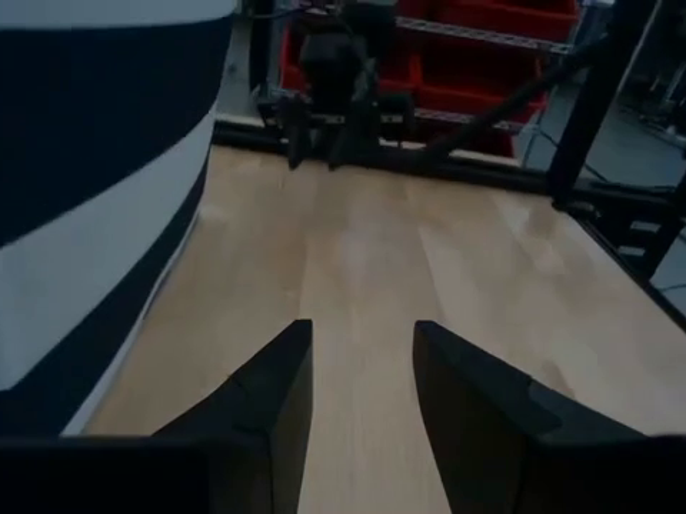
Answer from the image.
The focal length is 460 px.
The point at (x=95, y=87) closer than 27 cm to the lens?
Yes
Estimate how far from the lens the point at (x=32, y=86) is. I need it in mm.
I'd say 137 mm.
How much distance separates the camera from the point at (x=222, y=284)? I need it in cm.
The depth is 39.5 cm.
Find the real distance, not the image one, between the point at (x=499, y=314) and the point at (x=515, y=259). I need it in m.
They're about 0.125 m apart.
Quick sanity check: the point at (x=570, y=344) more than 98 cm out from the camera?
No
